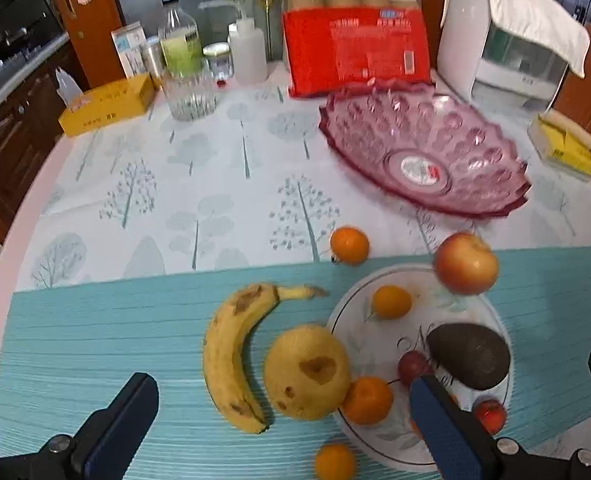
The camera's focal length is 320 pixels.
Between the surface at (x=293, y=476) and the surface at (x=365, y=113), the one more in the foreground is the surface at (x=293, y=476).
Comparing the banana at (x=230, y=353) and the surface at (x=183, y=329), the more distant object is the surface at (x=183, y=329).
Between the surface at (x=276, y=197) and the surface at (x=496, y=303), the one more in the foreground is the surface at (x=496, y=303).
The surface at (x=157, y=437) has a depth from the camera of 22.4 cm.
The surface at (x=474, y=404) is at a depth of 24.0 cm.
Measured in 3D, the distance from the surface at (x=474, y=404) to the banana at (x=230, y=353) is 23.3 cm.
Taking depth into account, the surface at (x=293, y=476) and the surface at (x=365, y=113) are 44.6 cm apart.
